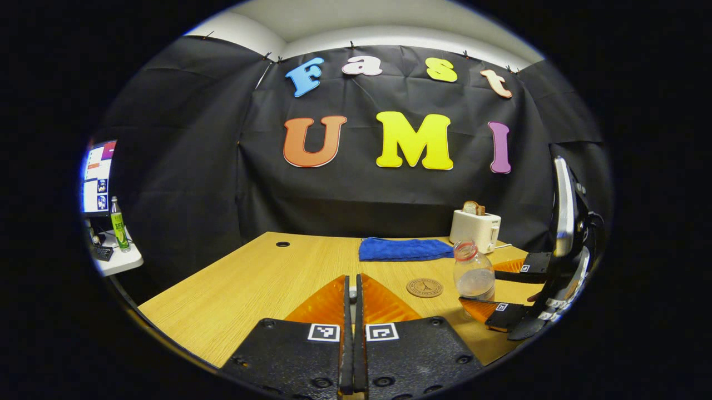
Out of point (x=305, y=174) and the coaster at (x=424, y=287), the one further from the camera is point (x=305, y=174).
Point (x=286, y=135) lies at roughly 71.1 centimetres from the camera.
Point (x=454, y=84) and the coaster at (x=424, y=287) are 99.9 centimetres apart.
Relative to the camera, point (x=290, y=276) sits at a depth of 36.0 centimetres.
